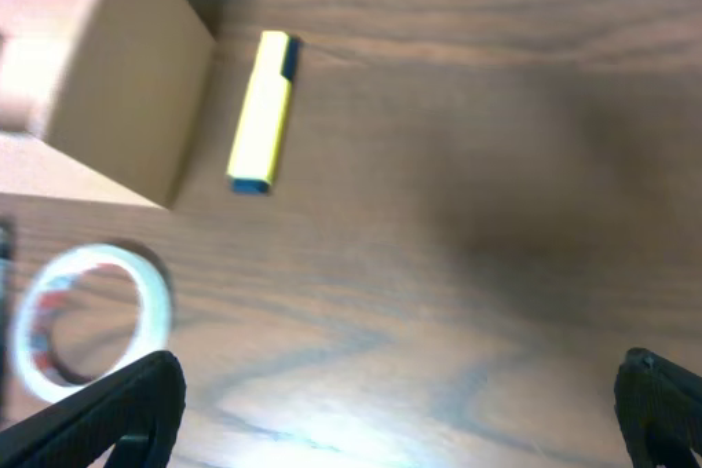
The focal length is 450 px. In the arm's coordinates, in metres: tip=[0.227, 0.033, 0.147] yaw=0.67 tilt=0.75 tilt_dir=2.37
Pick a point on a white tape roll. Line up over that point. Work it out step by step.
White tape roll: pixel (94, 256)
Spot straight below the gripper: (430, 376)
Error right in the picture ≈ -0.212 m
Error up in the picture ≈ 0.070 m
Picture right, in the arm's axes = (cos(yaw), sin(yaw)) = (cos(0.67), sin(0.67)) = (0.784, 0.621)
Picture up, in the arm's axes = (-sin(yaw), cos(yaw)) = (-0.621, 0.784)
Move = error right × picture right + error up × picture up = -0.212 × (0.784, 0.621) + 0.070 × (-0.621, 0.784) = (-0.210, -0.077) m
New position = tip + move = (0.227, 0.033) + (-0.210, -0.077) = (0.017, -0.044) m
Distance to move = √((-0.210)² + (-0.077)²) = 0.224 m
Already lined up (within 0.02 m)? 0.224 ≥ 0.02, so no
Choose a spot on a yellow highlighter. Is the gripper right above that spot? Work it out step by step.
Yellow highlighter: pixel (263, 114)
Spot straight below the gripper: (430, 376)
Error right in the picture ≈ -0.106 m
Error up in the picture ≈ 0.161 m
Picture right, in the arm's axes = (cos(yaw), sin(yaw)) = (cos(0.67), sin(0.67)) = (0.784, 0.621)
Picture up, in the arm's axes = (-sin(yaw), cos(yaw)) = (-0.621, 0.784)
Move = error right × picture right + error up × picture up = -0.106 × (0.784, 0.621) + 0.161 × (-0.621, 0.784) = (-0.183, 0.060) m
New position = tip + move = (0.227, 0.033) + (-0.183, 0.060) = (0.044, 0.093) m
Distance to move = √((-0.183)² + 0.060²) = 0.193 m
Lined up (within 0.02 m)? 0.193 ≥ 0.02, so no
